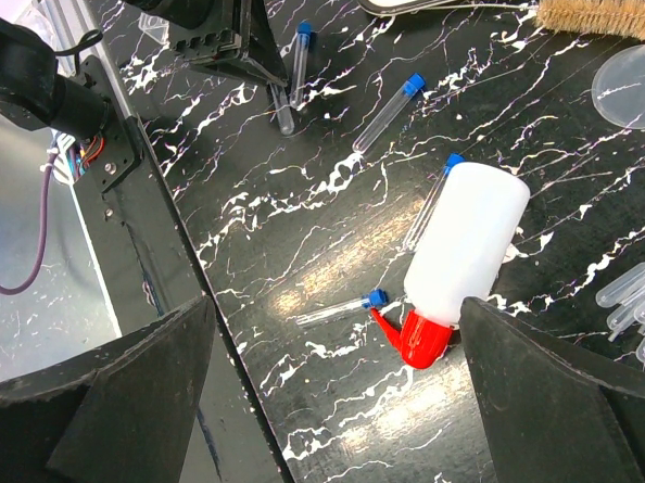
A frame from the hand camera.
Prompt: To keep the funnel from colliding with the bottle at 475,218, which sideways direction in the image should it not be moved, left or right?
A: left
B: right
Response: A: left

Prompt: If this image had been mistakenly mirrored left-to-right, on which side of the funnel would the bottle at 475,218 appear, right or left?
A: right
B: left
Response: A: right

